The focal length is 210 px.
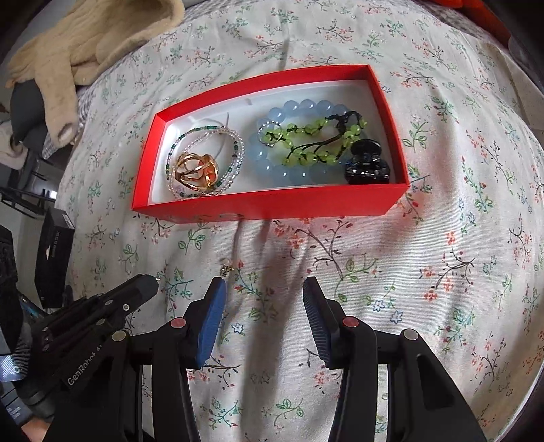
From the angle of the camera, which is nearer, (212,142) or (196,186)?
(196,186)

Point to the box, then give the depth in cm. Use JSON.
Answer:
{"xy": [272, 206], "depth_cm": 12.4}

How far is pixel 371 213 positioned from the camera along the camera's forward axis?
131 mm

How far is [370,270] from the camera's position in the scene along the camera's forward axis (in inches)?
4.90

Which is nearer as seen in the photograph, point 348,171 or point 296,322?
point 348,171

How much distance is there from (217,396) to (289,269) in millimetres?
131

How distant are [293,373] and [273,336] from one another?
0.105 ft

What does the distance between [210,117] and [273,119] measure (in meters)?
0.061

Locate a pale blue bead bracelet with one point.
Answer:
(299, 109)

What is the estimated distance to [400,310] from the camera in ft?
0.376

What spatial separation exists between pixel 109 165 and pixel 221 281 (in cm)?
27.3

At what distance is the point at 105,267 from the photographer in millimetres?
198

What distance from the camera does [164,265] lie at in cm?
18.0

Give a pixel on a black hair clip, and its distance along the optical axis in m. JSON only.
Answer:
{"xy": [367, 165], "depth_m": 0.090}

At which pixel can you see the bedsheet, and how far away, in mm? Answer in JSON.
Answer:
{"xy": [442, 258], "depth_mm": 111}

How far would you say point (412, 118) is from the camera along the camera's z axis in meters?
0.135

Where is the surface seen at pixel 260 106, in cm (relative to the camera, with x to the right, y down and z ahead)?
(-0.4, -9.2, 13.7)

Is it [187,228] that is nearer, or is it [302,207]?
[302,207]

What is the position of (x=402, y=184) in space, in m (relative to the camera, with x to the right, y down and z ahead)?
(0.063, -0.021, 0.080)

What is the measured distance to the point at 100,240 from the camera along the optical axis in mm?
209

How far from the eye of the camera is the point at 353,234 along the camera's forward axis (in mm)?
135
